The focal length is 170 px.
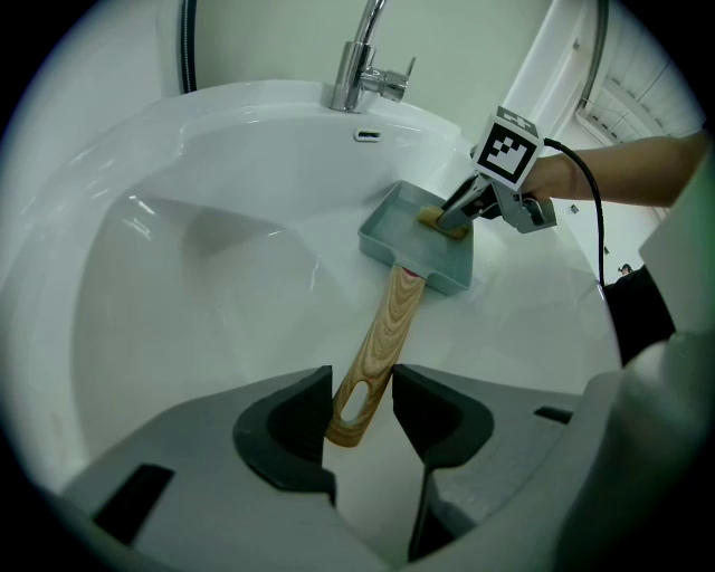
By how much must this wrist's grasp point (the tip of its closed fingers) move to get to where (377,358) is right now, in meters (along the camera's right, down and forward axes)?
(0.005, -0.001, 0.005)

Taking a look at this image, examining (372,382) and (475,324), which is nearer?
(372,382)

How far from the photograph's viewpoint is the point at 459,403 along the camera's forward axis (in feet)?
0.16

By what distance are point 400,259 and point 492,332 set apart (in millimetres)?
181

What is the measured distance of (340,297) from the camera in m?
0.19

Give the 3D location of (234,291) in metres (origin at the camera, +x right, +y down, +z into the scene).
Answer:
(-0.139, 0.006, 0.163)

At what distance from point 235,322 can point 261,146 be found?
0.611ft

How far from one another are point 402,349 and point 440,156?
0.43 meters

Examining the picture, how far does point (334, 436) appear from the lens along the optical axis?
0.278 feet

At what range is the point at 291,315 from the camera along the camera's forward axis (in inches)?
6.63

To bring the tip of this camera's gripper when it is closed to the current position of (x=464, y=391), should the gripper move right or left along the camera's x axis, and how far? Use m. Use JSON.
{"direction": "right", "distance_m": 0.035}

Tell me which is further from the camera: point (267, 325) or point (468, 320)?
point (468, 320)

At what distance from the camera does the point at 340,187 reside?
0.23m

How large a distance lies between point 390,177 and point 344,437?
1.179ft

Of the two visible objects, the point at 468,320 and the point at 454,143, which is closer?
the point at 468,320

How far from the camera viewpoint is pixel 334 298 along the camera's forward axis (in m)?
0.19

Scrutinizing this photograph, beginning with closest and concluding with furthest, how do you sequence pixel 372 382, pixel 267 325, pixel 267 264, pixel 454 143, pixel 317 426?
1. pixel 317 426
2. pixel 372 382
3. pixel 267 325
4. pixel 267 264
5. pixel 454 143

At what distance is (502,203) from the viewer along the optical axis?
0.527 feet

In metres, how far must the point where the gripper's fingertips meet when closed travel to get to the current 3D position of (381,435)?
0.09

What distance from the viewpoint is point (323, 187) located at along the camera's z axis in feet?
0.70

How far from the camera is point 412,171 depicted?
0.30 metres

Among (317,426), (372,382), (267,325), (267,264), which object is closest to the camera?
(317,426)

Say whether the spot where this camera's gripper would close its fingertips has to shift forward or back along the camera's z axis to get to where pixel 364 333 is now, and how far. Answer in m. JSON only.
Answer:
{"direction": "forward", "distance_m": 0.068}

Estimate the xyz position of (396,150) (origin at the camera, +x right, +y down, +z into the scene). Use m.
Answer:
(0.064, -0.235, 0.242)

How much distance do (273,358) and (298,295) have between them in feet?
0.23

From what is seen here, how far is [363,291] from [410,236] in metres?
0.14

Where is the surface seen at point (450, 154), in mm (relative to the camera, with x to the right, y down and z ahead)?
(231, -331, 330)
